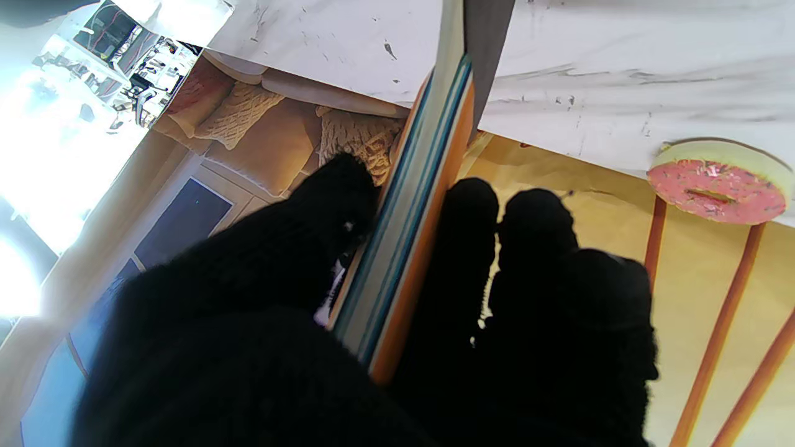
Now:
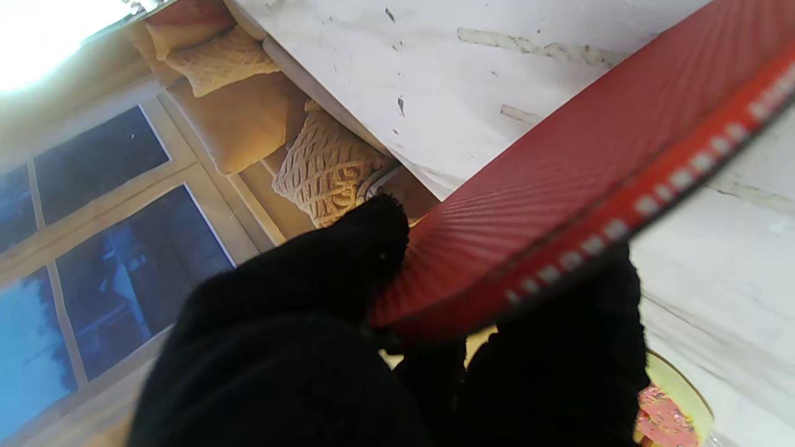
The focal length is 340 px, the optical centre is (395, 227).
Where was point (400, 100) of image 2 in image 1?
[387, 45]
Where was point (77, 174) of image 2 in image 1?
[169, 248]
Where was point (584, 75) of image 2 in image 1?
out of view
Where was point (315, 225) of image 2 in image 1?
hidden
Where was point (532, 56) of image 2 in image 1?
out of view
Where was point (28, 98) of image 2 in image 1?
[111, 212]
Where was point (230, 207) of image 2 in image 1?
hidden
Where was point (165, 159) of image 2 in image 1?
[229, 205]
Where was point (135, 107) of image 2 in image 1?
[189, 180]
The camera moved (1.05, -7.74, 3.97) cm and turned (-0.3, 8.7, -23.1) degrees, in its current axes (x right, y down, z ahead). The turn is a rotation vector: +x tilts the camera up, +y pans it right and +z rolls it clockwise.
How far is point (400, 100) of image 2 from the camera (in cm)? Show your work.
Same point in image 1: (387, 45)
Lens distortion: small
Without the rotation = (387, 45) rotated by (0.3, -8.7, 23.1) degrees = (409, 44)
Parallax in y = 44 - 100 = -56 px
Pixels from centre = 44 - 227 = -183 px
Depth = (focal length * move down - pixels from centre * move ahead) / parallax = (340 * (-7.74) - (-183) * 3.97) / (-56) = (-2631.6 - (-726.51)) / (-56) = -1905.09 / (-56) = 34.0 cm
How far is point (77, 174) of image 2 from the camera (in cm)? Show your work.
Same point in image 1: (169, 248)
Lens distortion: small
Without the rotation = (169, 248) rotated by (0.3, -8.7, 23.1) degrees = (99, 136)
Parallax in y = 136 - 174 = -38 px
Pixels from centre = 136 - 227 = -91 px
Depth = (focal length * move down - pixels from centre * move ahead) / parallax = (340 * (-7.74) - (-91) * 3.97) / (-38) = (-2631.6 - (-361.27)) / (-38) = -2270.33 / (-38) = 59.7 cm
